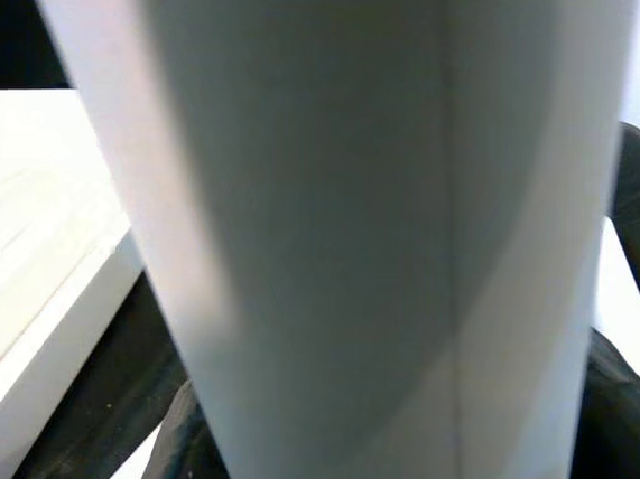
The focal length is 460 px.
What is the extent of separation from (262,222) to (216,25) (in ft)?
0.06

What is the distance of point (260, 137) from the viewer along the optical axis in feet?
0.14

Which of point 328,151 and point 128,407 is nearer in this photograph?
point 328,151

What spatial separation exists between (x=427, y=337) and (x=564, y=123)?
1.13 inches

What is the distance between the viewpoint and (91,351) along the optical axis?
0.27m

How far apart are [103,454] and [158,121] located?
0.746 feet

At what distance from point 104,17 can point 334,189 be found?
0.03 metres

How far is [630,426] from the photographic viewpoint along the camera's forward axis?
2.40 inches

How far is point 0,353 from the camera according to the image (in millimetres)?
247

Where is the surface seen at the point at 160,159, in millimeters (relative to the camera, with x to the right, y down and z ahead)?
(-17, -9, 49)

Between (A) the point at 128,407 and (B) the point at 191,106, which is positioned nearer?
(B) the point at 191,106

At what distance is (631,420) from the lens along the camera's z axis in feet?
0.20

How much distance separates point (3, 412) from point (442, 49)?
25.9 centimetres

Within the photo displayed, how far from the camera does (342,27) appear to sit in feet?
0.13

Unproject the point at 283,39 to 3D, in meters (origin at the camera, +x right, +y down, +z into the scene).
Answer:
(-0.003, -0.018, 0.040)

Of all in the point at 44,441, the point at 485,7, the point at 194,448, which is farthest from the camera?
the point at 44,441

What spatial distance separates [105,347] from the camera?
272mm

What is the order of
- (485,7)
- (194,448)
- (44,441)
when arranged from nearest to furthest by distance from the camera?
(485,7) → (194,448) → (44,441)

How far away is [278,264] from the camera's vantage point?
0.05 metres

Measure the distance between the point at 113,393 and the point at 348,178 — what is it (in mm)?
252

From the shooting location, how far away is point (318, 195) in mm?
44

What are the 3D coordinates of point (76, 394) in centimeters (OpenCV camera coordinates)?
(-13.0, 8.3, 24.7)
